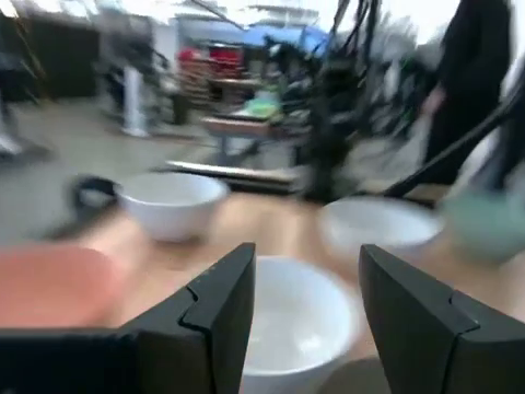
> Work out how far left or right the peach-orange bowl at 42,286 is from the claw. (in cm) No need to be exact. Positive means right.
-24
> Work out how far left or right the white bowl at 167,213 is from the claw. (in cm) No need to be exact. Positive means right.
-16
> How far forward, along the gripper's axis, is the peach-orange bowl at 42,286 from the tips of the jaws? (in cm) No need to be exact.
19
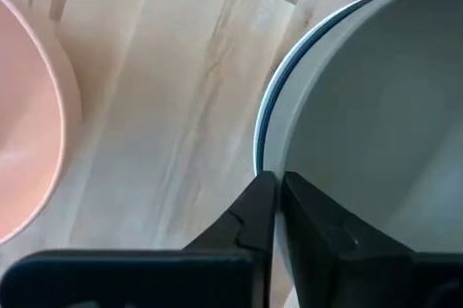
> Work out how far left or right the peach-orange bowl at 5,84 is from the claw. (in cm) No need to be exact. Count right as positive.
-17
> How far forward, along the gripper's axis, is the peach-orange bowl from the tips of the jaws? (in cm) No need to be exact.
11
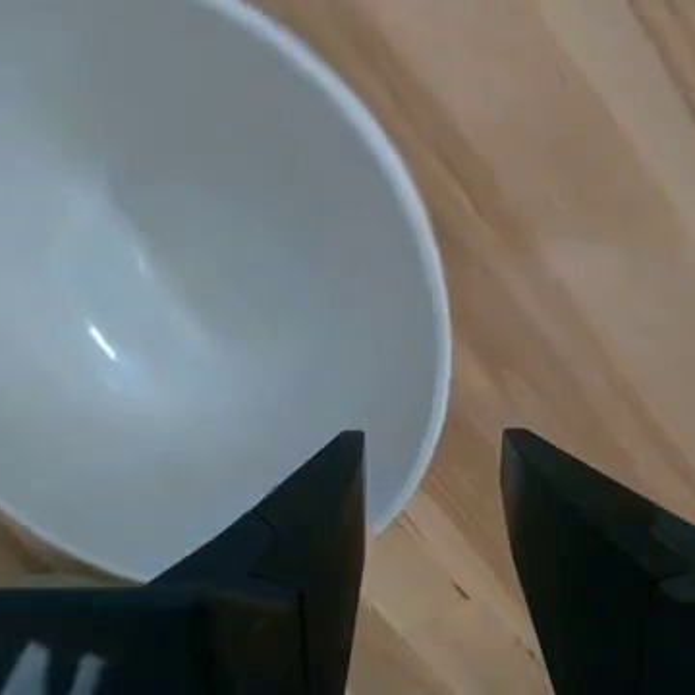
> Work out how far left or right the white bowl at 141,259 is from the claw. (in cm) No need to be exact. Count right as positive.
-9
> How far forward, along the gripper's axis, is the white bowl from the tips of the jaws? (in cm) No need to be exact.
10
